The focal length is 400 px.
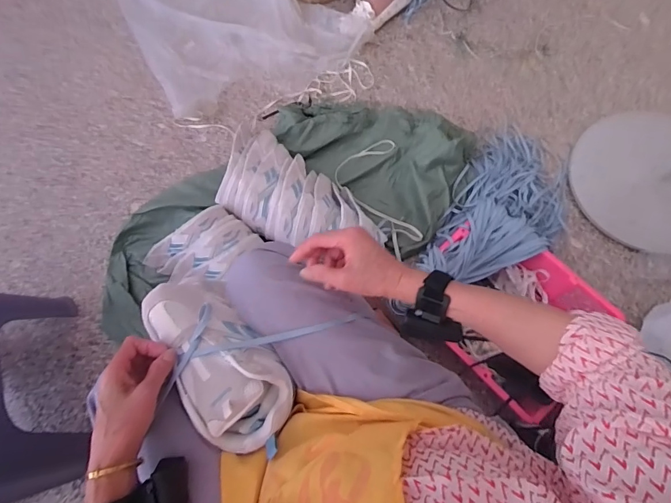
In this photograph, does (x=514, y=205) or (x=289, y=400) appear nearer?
(x=289, y=400)

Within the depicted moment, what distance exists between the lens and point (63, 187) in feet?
3.63

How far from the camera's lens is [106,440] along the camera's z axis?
1.271ft

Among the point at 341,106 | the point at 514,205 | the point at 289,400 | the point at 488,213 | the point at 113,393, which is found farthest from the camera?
the point at 341,106

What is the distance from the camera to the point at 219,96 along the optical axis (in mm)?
1174

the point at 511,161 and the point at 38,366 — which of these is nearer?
the point at 38,366

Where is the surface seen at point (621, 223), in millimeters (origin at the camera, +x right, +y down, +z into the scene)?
(762, -75, 1054)

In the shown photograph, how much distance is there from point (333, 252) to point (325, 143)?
60.9 centimetres

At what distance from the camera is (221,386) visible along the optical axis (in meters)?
0.45

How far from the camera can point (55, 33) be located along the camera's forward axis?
1258mm

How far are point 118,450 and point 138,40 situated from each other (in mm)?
1242

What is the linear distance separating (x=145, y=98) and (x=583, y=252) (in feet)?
4.30

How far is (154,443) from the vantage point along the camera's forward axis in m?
0.45

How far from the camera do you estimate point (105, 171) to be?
1.13m

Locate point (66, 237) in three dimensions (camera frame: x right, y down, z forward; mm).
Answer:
(-707, -37, 1040)

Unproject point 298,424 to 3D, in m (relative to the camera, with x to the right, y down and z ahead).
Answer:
(-0.045, 0.211, 0.482)

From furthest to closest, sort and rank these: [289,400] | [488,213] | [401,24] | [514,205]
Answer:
[401,24] > [514,205] > [488,213] > [289,400]

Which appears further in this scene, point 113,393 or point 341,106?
point 341,106

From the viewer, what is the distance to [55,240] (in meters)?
1.03

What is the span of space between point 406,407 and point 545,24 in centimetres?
130.5

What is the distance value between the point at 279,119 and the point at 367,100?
0.26 metres

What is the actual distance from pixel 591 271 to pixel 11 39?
1.80 metres

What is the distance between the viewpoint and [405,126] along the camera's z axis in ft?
3.53
